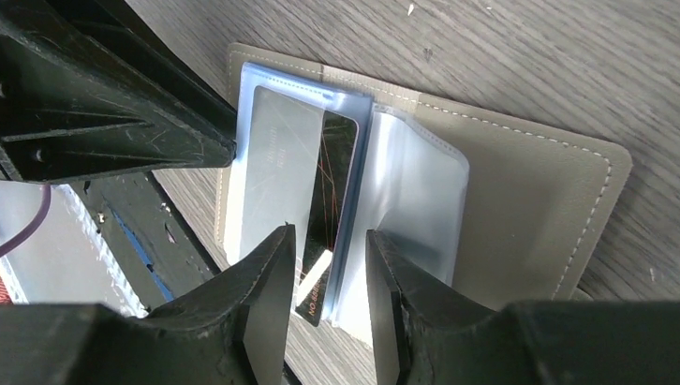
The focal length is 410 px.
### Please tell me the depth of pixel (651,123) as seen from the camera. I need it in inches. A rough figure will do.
Approximately 4 in

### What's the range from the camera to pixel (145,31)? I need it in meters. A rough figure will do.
Approximately 0.15 m

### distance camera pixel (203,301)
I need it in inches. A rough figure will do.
Approximately 3 in

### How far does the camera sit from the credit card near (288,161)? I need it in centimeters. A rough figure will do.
Approximately 15 cm

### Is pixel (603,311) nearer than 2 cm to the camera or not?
No

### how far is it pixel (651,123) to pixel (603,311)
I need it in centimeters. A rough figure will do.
Approximately 8 cm

